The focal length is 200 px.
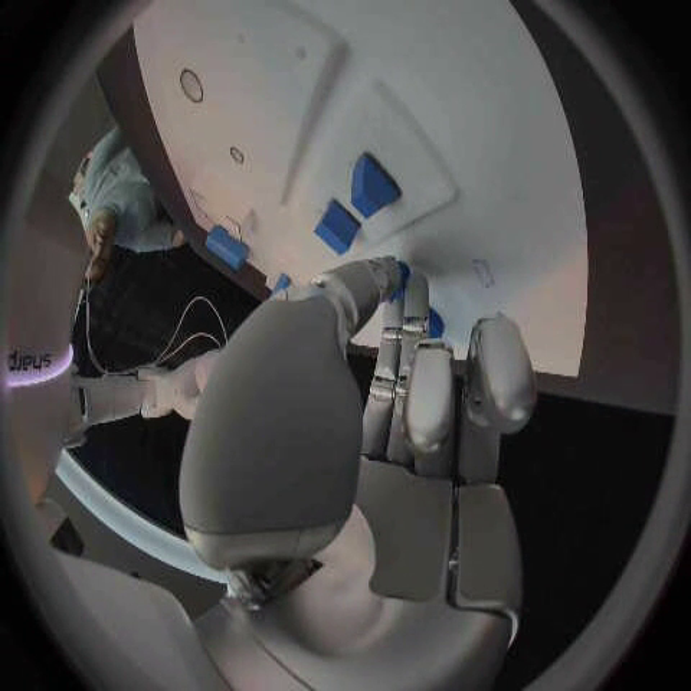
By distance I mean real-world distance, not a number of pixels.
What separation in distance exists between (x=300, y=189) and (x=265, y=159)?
0.029 meters

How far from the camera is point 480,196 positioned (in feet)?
0.219

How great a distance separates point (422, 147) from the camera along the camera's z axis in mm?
61

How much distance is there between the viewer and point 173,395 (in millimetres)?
354

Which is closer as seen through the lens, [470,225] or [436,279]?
[470,225]

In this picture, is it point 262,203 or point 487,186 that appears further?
point 262,203

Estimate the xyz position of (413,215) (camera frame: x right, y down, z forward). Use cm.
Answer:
(3.4, -5.4, 8.9)

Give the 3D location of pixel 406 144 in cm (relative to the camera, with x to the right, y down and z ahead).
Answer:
(2.4, -6.6, 6.2)

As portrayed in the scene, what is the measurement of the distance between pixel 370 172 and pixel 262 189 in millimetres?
99

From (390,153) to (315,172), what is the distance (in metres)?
0.049

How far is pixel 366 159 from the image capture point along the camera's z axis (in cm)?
7.2

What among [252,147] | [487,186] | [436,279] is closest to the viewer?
[487,186]

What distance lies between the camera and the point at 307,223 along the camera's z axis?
0.146 metres

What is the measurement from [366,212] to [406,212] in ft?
0.083

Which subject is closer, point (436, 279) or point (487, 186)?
point (487, 186)

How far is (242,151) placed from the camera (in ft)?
0.311

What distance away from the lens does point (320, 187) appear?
0.104 metres

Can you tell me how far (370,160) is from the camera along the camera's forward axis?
0.074 meters

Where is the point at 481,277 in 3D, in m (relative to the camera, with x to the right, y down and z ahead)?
(0.083, -0.035, 0.104)

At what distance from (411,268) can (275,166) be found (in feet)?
0.356

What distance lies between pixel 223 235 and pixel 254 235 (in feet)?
0.224

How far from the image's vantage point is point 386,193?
78mm

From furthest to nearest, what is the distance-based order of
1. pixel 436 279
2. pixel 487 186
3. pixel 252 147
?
pixel 436 279 > pixel 252 147 > pixel 487 186
